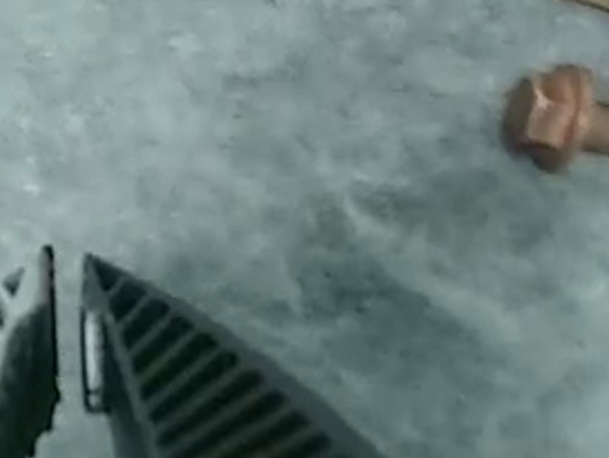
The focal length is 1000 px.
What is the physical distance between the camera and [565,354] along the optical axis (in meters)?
0.180

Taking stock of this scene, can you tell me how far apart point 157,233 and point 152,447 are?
81 millimetres

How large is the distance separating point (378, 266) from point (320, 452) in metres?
0.084

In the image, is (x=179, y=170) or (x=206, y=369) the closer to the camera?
(x=206, y=369)

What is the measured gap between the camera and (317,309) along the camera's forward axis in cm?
17.7

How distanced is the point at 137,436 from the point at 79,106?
0.094 meters

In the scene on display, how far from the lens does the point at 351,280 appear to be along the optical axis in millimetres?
179

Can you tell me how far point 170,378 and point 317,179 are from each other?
0.260 feet

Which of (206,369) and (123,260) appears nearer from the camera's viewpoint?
(206,369)

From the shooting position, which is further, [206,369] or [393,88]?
[393,88]

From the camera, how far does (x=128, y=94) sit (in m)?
0.185

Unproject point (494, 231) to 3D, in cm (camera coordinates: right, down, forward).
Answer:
(3.3, 0.0, 18.6)

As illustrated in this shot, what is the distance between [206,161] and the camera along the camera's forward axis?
0.599 ft

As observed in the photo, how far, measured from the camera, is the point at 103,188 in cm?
17.8

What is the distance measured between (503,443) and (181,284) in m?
0.058

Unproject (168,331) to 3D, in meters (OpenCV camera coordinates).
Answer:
(-0.016, 0.012, 0.117)

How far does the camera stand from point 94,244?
175 millimetres

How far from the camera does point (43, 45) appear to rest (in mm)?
186

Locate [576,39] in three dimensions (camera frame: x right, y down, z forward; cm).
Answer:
(5.2, -3.7, 20.2)

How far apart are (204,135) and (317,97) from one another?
0.91 inches

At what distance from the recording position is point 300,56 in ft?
0.631
